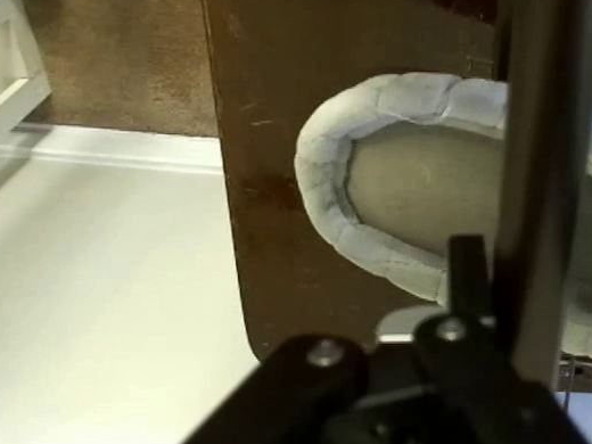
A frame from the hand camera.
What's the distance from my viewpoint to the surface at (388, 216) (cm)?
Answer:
29.2 centimeters
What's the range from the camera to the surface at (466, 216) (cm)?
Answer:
27.9 centimeters
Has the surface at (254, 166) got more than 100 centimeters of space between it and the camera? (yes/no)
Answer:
no
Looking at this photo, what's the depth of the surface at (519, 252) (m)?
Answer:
0.142 meters
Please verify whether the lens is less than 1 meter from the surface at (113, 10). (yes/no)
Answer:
no
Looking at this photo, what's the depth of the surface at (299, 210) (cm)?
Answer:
52.7 centimeters
